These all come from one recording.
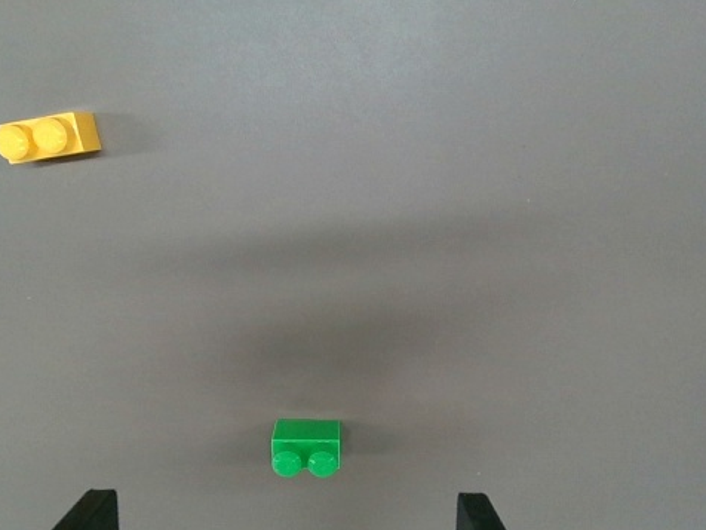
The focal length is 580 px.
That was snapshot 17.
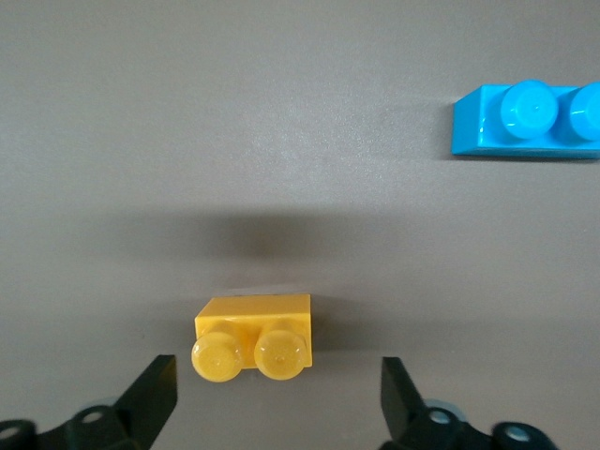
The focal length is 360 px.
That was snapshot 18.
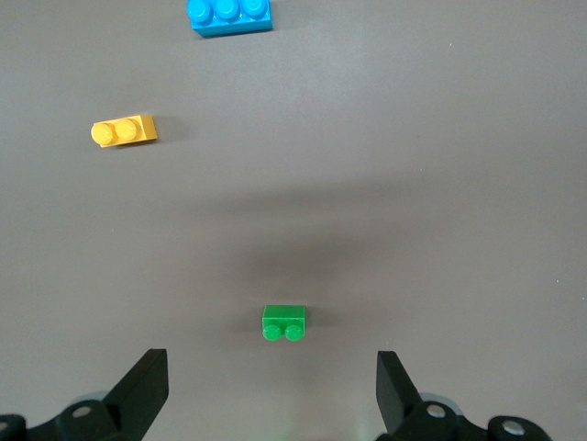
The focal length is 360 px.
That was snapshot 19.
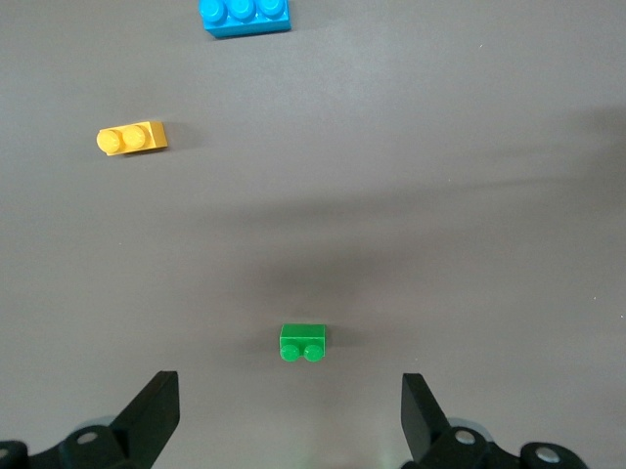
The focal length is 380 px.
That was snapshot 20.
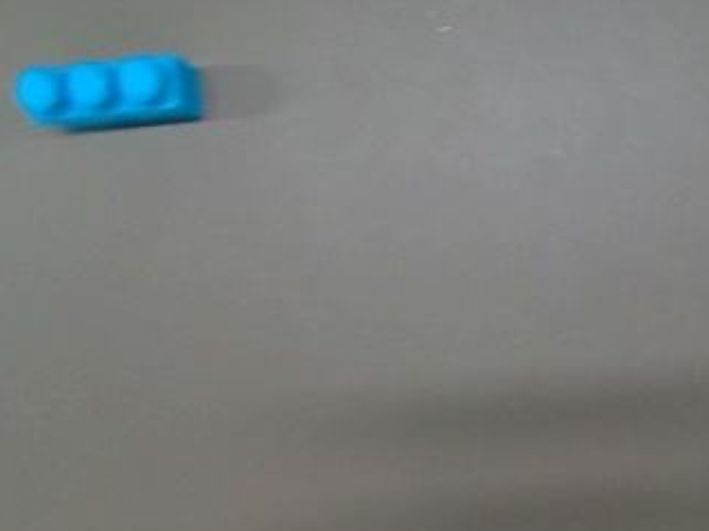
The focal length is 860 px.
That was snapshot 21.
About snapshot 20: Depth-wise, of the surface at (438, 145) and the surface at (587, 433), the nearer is the surface at (438, 145).
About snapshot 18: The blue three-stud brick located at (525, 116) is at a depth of 0.164 meters.
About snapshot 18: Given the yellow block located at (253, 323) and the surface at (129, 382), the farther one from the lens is the surface at (129, 382).
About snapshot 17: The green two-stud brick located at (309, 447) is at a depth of 0.508 meters.
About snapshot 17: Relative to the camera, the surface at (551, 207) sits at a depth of 0.499 meters.
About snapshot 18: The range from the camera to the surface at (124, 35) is 0.204 meters.
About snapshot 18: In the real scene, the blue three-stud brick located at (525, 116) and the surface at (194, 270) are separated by 0.194 meters, point to point.
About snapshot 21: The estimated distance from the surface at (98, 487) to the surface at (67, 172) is 0.211 meters.
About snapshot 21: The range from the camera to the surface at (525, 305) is 0.529 meters.
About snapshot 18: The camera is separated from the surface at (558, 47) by 0.203 meters.
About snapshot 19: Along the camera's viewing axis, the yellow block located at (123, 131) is 0.450 meters out.
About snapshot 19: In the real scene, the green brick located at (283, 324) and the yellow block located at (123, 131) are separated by 0.338 meters, point to point.
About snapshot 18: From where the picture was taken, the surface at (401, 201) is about 0.217 meters away.
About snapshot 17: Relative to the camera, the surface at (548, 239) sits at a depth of 0.507 meters.
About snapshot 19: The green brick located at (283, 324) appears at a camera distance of 0.515 meters.
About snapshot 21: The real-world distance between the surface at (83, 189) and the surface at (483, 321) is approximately 0.271 meters.
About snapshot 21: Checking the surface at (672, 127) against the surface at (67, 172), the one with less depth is the surface at (672, 127).
